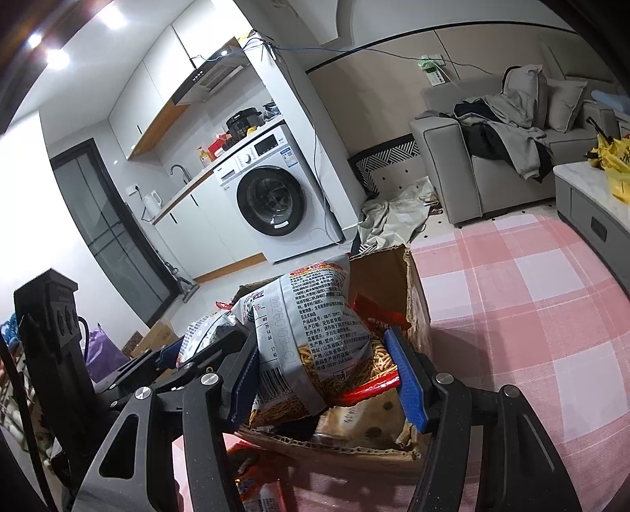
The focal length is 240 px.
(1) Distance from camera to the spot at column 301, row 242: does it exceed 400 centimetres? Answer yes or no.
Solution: No.
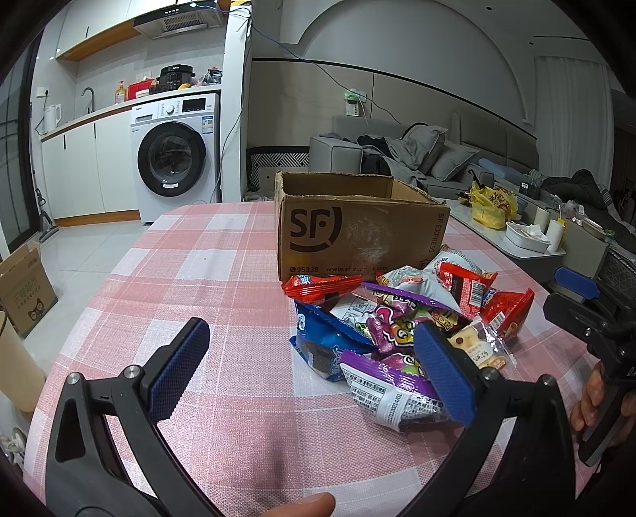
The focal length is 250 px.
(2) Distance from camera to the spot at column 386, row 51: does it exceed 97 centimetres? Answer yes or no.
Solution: Yes.
